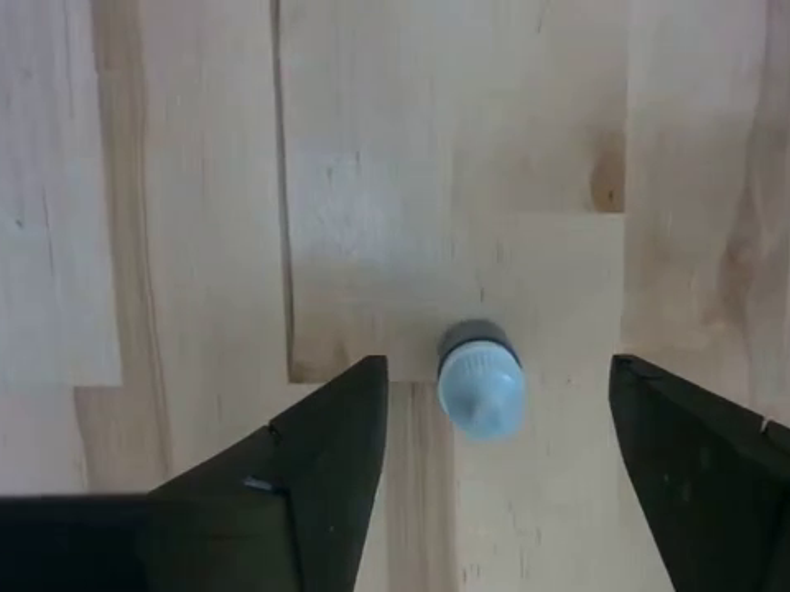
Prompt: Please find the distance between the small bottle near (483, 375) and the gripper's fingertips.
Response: It's 0.9 centimetres.

